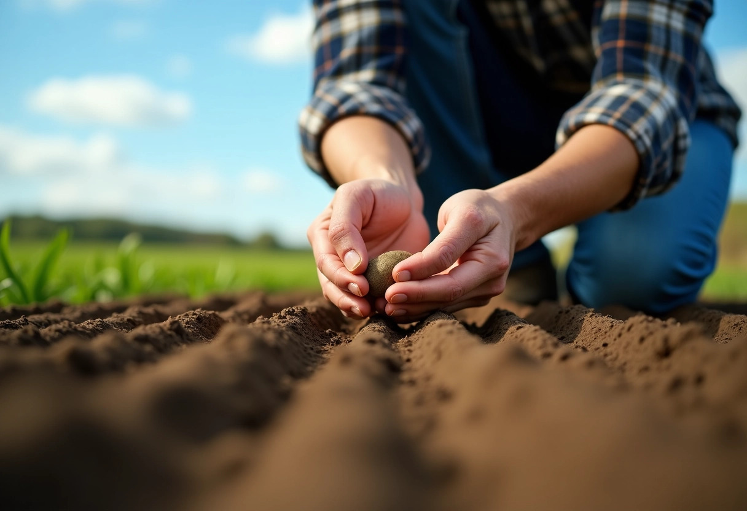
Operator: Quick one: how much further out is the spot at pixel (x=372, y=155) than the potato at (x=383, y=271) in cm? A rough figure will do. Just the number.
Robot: 12
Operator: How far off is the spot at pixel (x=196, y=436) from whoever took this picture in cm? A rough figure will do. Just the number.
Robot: 32
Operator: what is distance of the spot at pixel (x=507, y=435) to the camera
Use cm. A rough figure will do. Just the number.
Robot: 31
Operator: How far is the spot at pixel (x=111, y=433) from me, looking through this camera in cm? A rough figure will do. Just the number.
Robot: 31
